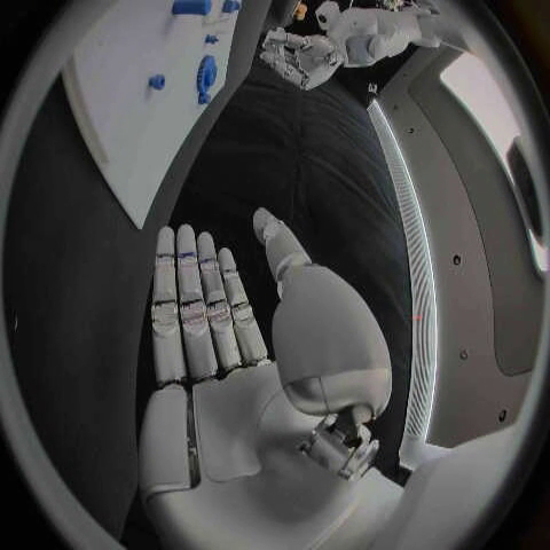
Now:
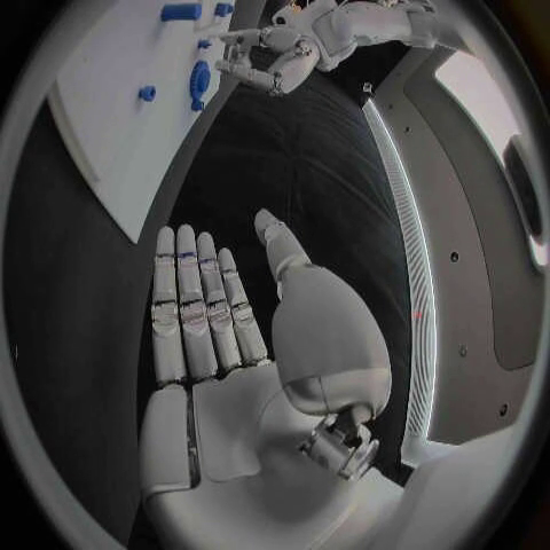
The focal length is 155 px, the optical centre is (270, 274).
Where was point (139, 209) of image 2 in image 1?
[145, 195]
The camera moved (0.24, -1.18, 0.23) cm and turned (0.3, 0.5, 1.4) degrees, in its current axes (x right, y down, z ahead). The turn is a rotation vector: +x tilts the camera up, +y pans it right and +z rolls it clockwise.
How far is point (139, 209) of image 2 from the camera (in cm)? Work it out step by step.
Same point in image 1: (145, 195)
Lens distortion: too large to triangulate
Depth by eye ~ 17.3 cm
